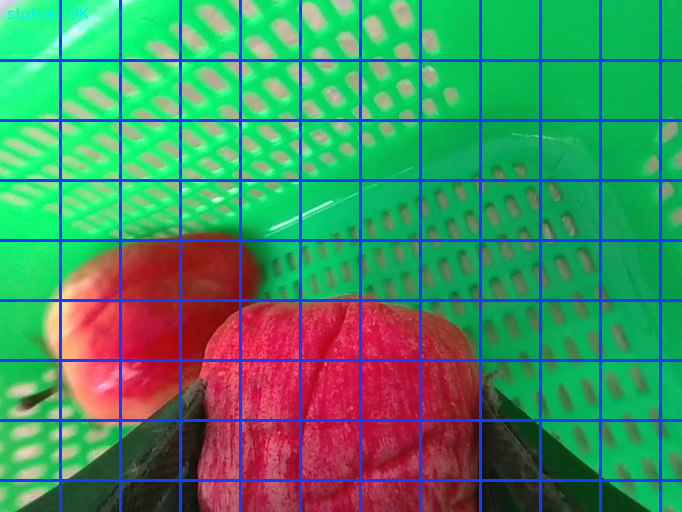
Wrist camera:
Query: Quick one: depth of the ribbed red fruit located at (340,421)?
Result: 7.5 cm
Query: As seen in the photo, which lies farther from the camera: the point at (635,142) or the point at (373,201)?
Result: the point at (373,201)
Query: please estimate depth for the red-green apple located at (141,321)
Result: 14.4 cm
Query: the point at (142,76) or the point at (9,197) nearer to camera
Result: the point at (142,76)
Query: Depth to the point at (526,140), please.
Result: 14.5 cm
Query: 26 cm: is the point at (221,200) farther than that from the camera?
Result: no
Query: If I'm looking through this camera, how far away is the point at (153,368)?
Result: 14.2 cm
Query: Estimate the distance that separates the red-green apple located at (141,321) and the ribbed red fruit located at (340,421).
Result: 9.4 cm
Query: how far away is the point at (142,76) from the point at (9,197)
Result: 6.0 cm
